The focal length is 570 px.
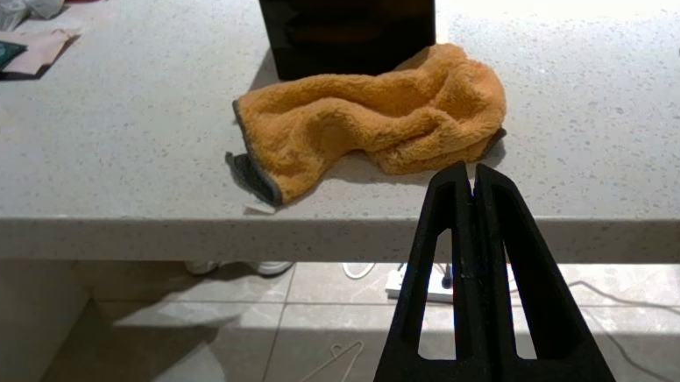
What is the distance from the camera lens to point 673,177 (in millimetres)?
328

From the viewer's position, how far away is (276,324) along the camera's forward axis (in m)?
1.30

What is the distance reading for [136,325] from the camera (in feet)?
4.47

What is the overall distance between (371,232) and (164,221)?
0.12m

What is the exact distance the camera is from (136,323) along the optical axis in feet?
4.47

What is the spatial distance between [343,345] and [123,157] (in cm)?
90.8

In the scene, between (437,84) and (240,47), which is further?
(240,47)

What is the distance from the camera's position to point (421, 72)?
0.38 metres

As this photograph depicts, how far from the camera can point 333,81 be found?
376 mm

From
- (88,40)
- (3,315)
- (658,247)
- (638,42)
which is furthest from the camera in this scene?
(3,315)

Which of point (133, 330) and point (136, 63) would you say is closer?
point (136, 63)

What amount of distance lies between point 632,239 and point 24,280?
4.003 ft

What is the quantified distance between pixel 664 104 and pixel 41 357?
1287 millimetres

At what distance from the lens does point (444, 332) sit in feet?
3.89

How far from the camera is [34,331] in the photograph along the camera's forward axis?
4.089ft

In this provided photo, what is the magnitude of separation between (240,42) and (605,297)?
3.392 feet

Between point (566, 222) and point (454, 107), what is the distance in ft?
0.34

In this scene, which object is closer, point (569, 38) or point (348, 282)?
point (569, 38)

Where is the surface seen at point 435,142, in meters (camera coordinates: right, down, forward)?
(0.060, -0.030, 0.344)

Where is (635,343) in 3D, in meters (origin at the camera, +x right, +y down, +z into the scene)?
(0.630, 0.324, 1.118)

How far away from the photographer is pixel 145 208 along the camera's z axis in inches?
14.47

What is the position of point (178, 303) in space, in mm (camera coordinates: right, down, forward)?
(-371, 266, 1390)

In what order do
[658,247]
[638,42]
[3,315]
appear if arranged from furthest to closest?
[3,315] → [638,42] → [658,247]
